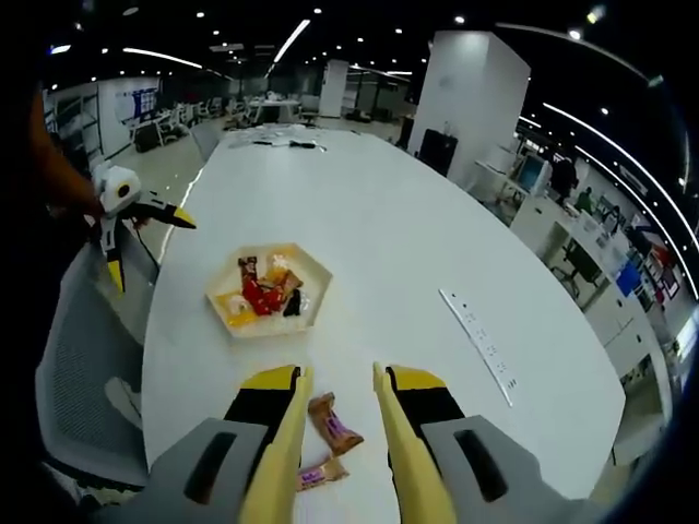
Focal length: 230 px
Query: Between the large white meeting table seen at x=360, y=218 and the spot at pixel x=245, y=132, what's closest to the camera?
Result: large white meeting table seen at x=360, y=218
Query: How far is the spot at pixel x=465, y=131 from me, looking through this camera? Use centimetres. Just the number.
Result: 211.4
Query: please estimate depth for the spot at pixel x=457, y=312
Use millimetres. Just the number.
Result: 428
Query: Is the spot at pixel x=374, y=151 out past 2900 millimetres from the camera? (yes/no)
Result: No.
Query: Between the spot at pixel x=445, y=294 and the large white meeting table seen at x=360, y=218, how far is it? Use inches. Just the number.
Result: 12.1
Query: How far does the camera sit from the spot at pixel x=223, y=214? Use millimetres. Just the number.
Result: 552
